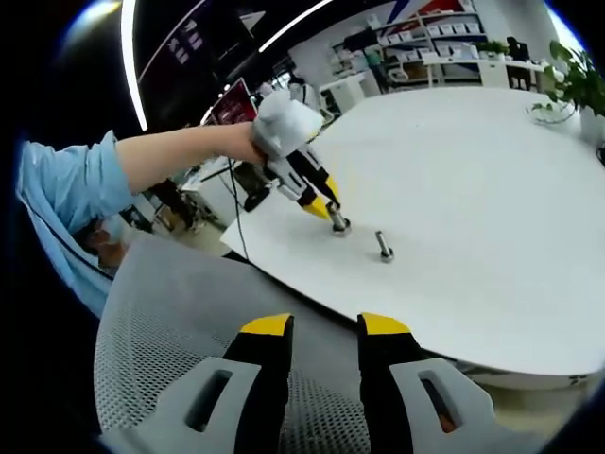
depth order the spot at pixel [474, 201] vs the spot at pixel [258, 210] - farther	The spot at pixel [258, 210].
depth order the spot at pixel [338, 218] vs the spot at pixel [311, 81] - farther	The spot at pixel [311, 81].
depth order the spot at pixel [319, 165] vs the spot at pixel [366, 112] - farther	The spot at pixel [366, 112].
straight-line distance the spot at pixel [366, 112] to the spot at pixel [181, 209]	421.5 cm.
distance from camera to the spot at pixel [181, 209]	363.1 cm.
